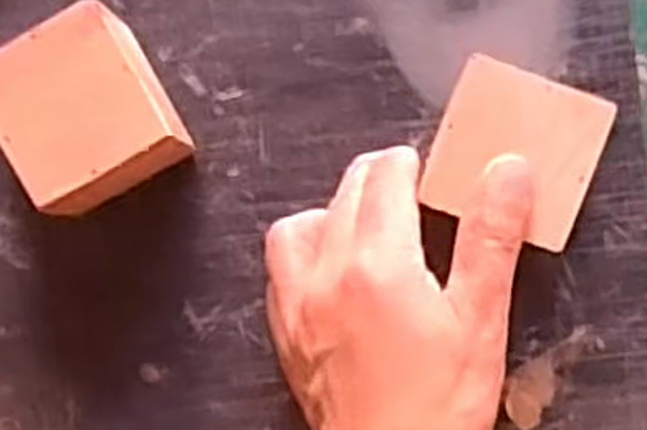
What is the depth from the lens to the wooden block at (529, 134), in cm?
41.1
